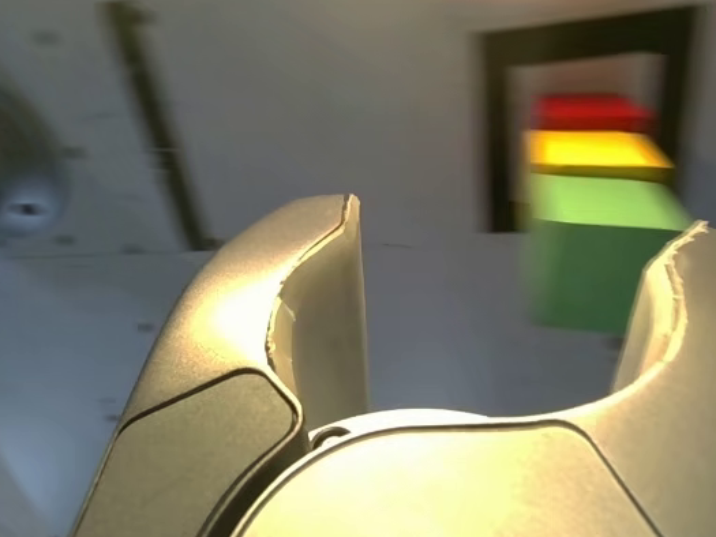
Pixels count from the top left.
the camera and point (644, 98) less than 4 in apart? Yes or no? no
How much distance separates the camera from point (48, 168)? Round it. about 13 in
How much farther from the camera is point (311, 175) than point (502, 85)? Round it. about 2 in
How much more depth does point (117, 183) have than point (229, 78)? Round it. about 2 in
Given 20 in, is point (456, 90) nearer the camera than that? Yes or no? yes
